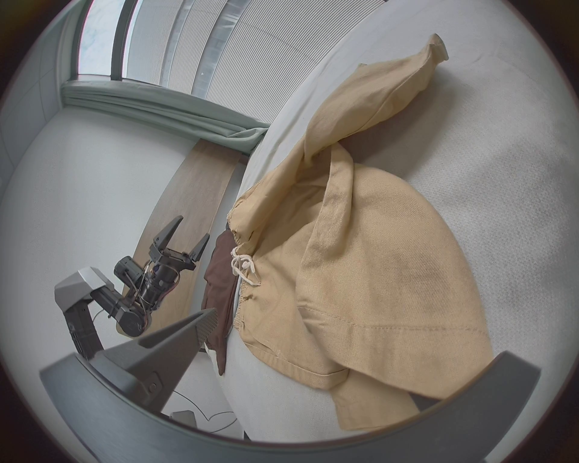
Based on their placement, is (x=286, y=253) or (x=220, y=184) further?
(x=220, y=184)

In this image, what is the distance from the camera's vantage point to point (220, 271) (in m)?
0.420

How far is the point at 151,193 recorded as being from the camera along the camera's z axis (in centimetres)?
80.2

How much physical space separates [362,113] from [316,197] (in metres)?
0.107

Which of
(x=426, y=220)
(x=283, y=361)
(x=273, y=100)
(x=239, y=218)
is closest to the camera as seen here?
(x=426, y=220)

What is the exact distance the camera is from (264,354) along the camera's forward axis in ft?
0.549

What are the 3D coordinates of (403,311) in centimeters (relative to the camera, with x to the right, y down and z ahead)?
(6.2, 4.3, 6.7)

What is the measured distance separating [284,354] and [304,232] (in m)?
0.135

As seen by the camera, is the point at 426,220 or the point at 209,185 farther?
the point at 209,185

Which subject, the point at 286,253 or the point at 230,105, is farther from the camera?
the point at 230,105

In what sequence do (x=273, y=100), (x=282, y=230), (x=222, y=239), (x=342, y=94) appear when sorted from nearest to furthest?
(x=342, y=94)
(x=282, y=230)
(x=222, y=239)
(x=273, y=100)

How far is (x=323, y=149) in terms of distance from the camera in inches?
5.68

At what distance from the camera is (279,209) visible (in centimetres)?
24.1

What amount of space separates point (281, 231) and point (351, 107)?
0.182 meters

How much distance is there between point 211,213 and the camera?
37.11 inches

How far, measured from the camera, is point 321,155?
0.164m

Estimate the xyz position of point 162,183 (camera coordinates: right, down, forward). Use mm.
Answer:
(-857, -333, 862)

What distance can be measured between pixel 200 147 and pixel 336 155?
1.327 m

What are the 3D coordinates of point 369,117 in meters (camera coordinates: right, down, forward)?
(0.066, -0.094, 0.101)

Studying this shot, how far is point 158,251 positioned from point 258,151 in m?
0.883

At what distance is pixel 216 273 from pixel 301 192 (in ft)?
1.200

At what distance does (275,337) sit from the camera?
162 mm

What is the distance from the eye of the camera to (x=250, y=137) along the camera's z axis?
40.88 inches
